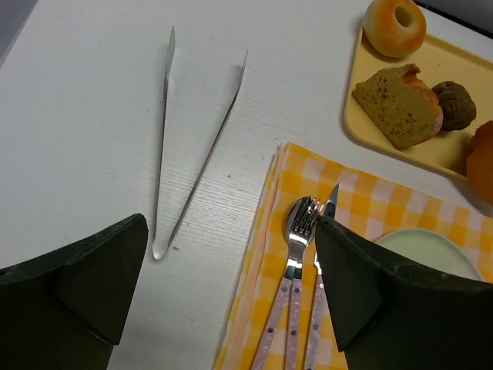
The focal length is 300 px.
Question: is the bread at x=394, y=23 down or up from the plate at x=424, y=246 in the frame
[1] up
[2] down
Answer: 1

Question: If the plate at x=424, y=246 stays put, does the gripper need to shift left to align with it?
[1] Yes
[2] No
Answer: 2

Question: Need to move the gripper away from the bread at x=394, y=23 — which way sideways should it go?
[1] right
[2] left
Answer: 2

Question: Is 80 cm of forward travel enough to carry the fingertips beyond the point where they line up with the bread at x=394, y=23?
[1] No
[2] Yes
Answer: 2

